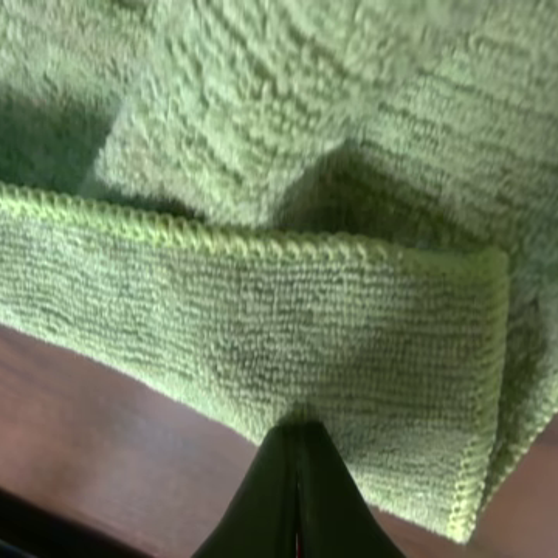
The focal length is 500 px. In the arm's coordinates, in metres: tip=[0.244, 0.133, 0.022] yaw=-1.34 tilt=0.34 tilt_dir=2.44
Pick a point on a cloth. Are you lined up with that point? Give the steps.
Cloth: pixel (347, 210)
Where the gripper would land: (305, 411)
Gap right in the image ≈ 0.003 m
Gap up in the image ≈ 0.039 m
Image right, in the arm's axes = (cos(yaw), sin(yaw)) = (cos(-1.34), sin(-1.34)) = (0.229, -0.973)
Image up, in the arm's axes = (-sin(yaw), cos(yaw)) = (0.973, 0.229)
Move = gap right · image right + gap up · image up = 0.003 · (0.229, -0.973) + 0.039 · (0.973, 0.229) = (0.039, 0.006) m
New position = tip + move = (0.244, 0.133) + (0.039, 0.006) = (0.283, 0.139) m
Distance to move = √(0.039² + 0.006²) = 0.039 m
Lined up (within 0.02 m)? 0.039 ≥ 0.02, so no
